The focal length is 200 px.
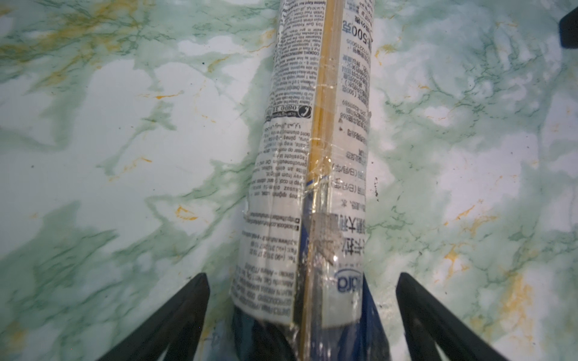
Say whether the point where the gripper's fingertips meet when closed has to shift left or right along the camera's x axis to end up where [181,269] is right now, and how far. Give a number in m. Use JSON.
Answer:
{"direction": "left", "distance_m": 0.063}

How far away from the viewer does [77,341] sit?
0.095 metres

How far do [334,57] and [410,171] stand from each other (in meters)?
0.088

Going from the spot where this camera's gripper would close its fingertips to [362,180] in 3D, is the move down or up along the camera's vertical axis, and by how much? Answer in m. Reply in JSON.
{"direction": "up", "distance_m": 0.045}

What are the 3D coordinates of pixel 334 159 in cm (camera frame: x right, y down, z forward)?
(1.6, -0.4, 9.7)

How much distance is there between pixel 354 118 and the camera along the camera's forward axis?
0.109 meters

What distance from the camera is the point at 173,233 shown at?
0.111 metres

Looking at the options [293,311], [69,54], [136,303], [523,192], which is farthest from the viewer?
[523,192]

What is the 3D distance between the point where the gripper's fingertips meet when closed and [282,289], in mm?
16

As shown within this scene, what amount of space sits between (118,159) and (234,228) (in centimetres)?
7.6

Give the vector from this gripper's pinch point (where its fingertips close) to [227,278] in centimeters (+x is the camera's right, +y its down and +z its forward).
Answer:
(-4.0, 0.5, 1.5)

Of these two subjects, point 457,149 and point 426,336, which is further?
point 457,149

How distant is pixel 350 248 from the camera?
9.2 centimetres

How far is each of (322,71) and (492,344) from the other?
0.590 ft

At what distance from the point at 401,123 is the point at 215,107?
0.433ft

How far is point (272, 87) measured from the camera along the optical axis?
116 mm

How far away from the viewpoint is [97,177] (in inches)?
4.42

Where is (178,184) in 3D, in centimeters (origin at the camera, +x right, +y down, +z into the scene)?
(-7.2, 0.9, 11.8)

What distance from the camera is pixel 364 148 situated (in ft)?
0.366

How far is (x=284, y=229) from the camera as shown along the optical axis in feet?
0.286

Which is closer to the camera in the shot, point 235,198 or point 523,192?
point 235,198

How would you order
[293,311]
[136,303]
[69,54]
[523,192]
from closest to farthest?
[293,311], [136,303], [69,54], [523,192]

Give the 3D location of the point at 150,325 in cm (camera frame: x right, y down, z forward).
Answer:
(-4.7, 4.6, 6.3)

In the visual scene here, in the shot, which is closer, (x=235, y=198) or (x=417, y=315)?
(x=417, y=315)

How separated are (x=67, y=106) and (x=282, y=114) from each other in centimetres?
13.0

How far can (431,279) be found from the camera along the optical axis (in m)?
0.125

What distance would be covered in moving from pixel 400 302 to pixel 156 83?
0.594ft
